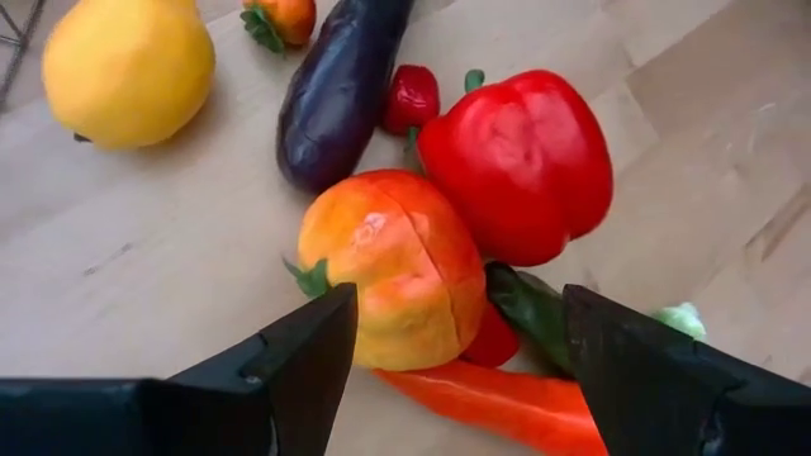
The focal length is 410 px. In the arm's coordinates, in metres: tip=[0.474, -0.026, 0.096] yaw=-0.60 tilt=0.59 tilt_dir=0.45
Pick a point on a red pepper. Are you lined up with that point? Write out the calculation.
Red pepper: at (520, 157)
Spot straight below the gripper: (416, 302)
Gap right in the image ≈ 0.041 m
Gap up in the image ≈ 0.053 m
Image right, in the arm's axes = (cos(yaw), sin(yaw)) = (cos(-0.60), sin(-0.60)) = (0.825, -0.565)
Image up, in the arm's axes = (-sin(yaw), cos(yaw)) = (0.565, 0.825)
Move = gap right * image right + gap up * image up = 0.041 * (0.825, -0.565) + 0.053 * (0.565, 0.825) = (0.064, 0.021) m
Target = tip + move = (0.474, -0.026) + (0.064, 0.021) = (0.538, -0.005) m
Distance to move = sqrt(0.064^2 + 0.021^2) = 0.067 m
Lined up (within 0.02 m)? 0.067 >= 0.02, so no
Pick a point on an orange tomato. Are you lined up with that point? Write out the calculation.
Orange tomato: at (387, 279)
Spot straight below the gripper: (416, 302)
Gap right in the image ≈ -0.009 m
Gap up in the image ≈ 0.008 m
Image right, in the arm's axes = (cos(yaw), sin(yaw)) = (cos(-0.60), sin(-0.60)) = (0.825, -0.565)
Image up, in the arm's axes = (-sin(yaw), cos(yaw)) = (0.565, 0.825)
Move = gap right * image right + gap up * image up = -0.009 * (0.825, -0.565) + 0.008 * (0.565, 0.825) = (-0.003, 0.012) m
Target = tip + move = (0.474, -0.026) + (-0.003, 0.012) = (0.471, -0.014) m
Distance to move = sqrt((-0.003)^2 + 0.012^2) = 0.012 m
Lined up (within 0.02 m)? 0.012 < 0.02, so yes
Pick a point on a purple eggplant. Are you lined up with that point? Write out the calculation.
Purple eggplant: at (336, 94)
Spot straight below the gripper: (416, 302)
Gap right in the image ≈ -0.024 m
Gap up in the image ≈ 0.083 m
Image right, in the arm's axes = (cos(yaw), sin(yaw)) = (cos(-0.60), sin(-0.60)) = (0.825, -0.565)
Image up, in the arm's axes = (-sin(yaw), cos(yaw)) = (0.565, 0.825)
Move = gap right * image right + gap up * image up = -0.024 * (0.825, -0.565) + 0.083 * (0.565, 0.825) = (0.027, 0.082) m
Target = tip + move = (0.474, -0.026) + (0.027, 0.082) = (0.501, 0.056) m
Distance to move = sqrt(0.027^2 + 0.082^2) = 0.086 m
Lined up (within 0.02 m)? 0.086 >= 0.02, so no
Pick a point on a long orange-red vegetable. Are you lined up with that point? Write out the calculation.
Long orange-red vegetable: at (507, 405)
Spot straight below the gripper: (416, 302)
Gap right in the image ≈ 0.059 m
Gap up in the image ≈ -0.048 m
Image right, in the arm's axes = (cos(yaw), sin(yaw)) = (cos(-0.60), sin(-0.60)) = (0.825, -0.565)
Image up, in the arm's axes = (-sin(yaw), cos(yaw)) = (0.565, 0.825)
Move = gap right * image right + gap up * image up = 0.059 * (0.825, -0.565) + (-0.048) * (0.565, 0.825) = (0.022, -0.073) m
Target = tip + move = (0.474, -0.026) + (0.022, -0.073) = (0.496, -0.099) m
Distance to move = sqrt(0.022^2 + (-0.073)^2) = 0.076 m
Lined up (within 0.02 m)? 0.076 >= 0.02, so no
